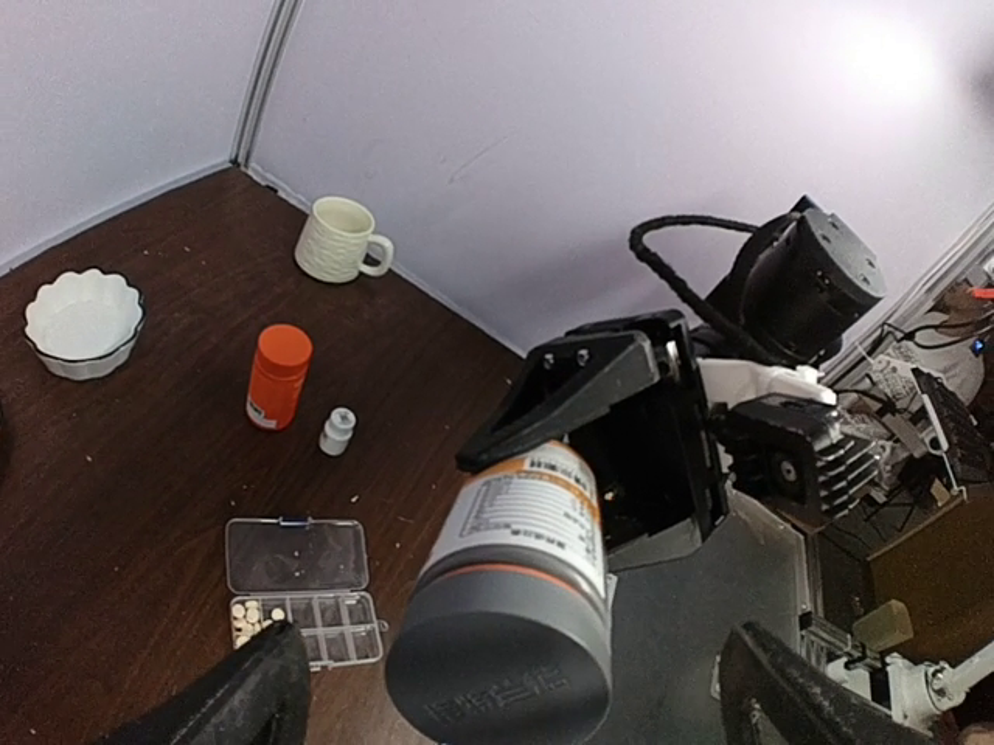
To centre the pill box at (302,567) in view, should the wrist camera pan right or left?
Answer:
left
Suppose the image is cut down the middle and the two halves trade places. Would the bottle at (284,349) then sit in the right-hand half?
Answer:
yes
